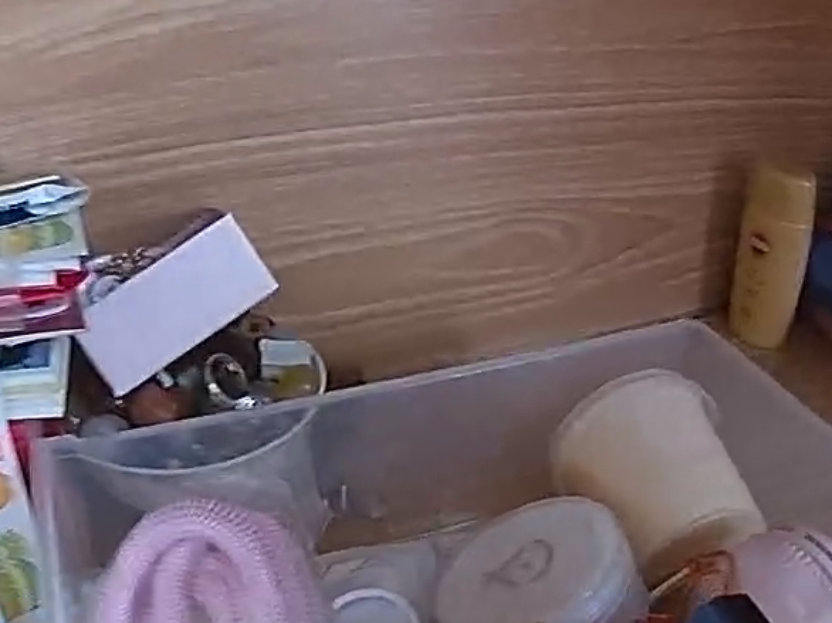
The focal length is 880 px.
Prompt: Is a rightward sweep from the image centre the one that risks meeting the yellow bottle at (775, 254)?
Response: Yes.

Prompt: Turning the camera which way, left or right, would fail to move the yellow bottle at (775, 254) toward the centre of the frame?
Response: Left.

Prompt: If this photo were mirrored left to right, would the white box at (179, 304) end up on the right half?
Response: Yes.

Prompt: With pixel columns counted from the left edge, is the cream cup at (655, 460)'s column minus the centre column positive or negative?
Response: Positive.

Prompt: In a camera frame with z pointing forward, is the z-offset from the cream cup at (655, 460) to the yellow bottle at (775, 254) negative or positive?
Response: Positive.

